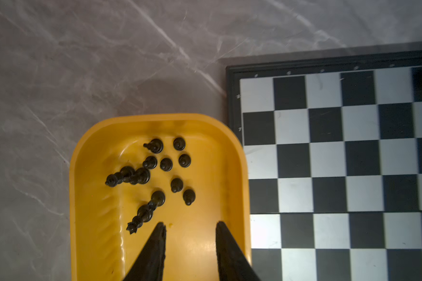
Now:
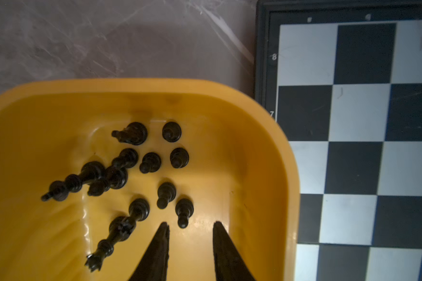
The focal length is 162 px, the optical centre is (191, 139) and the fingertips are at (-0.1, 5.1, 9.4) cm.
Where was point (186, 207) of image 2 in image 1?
[190, 194]
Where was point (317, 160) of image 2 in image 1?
[270, 156]
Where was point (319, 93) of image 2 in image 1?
[267, 116]
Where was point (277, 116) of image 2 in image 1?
[243, 130]
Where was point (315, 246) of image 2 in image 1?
[277, 215]
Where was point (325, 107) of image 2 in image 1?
[271, 123]
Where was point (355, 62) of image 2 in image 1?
[285, 97]
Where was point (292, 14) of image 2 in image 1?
[246, 73]
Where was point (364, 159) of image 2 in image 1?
[299, 154]
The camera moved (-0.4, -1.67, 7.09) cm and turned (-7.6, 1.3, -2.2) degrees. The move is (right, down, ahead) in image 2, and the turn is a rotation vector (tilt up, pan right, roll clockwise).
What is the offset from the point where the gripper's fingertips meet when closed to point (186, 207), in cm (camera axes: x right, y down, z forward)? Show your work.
Same point in image 1: (190, 194)
Lens distortion: small
With the camera's turn undone = (190, 194) rotated by (7.6, -1.3, 2.2) degrees = (185, 171)
Parallax in y = 171 - 207 = -36 px
Pixels from centre = 171 - 139 = 32 px
Depth = (focal length × move down - pixels from centre × move ahead) / parallax = (162 × (-1.67) - 32 × 7.09) / (-36) = (-270.54 - 226.88) / (-36) = -497.42 / (-36) = 13.8 cm
Right of the camera ≈ -0.5 cm
Down from the camera ≈ 5.4 cm
Offset = (right, down, depth) - fingertips = (-0.5, 5.4, 13.8) - (-0.1, 5.1, 9.4) = (-0.4, 0.3, 4.4) cm
If I closed now, would that point be between the fingertips? no
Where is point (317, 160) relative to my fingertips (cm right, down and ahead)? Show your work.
Same point in image 1: (270, 156)
Lens distortion: small
With the camera's turn undone = (270, 156) rotated by (7.6, -1.3, 2.2) degrees = (265, 137)
Parallax in x = 265 - 317 = -52 px
Pixels from centre = 265 - 191 = 74 px
Depth = (focal length × move right - pixels from centre × move ahead) / parallax = (162 × (-0.4) - 74 × 7.09) / (-52) = (-64.8 - 524.66) / (-52) = -589.46 / (-52) = 11.3 cm
Right of the camera = (x - centre x) × depth / focal length = (317 - 191) × 11.3 / 162 = 8.8 cm
Down from the camera = (y - centre y) × depth / focal length = (160 - 139) × 11.3 / 162 = 1.5 cm
Offset = (right, down, depth) - fingertips = (8.8, 1.5, 11.3) - (-0.1, 5.1, 9.4) = (8.9, -3.6, 1.9) cm
If I closed now, would that point be between the fingertips? no
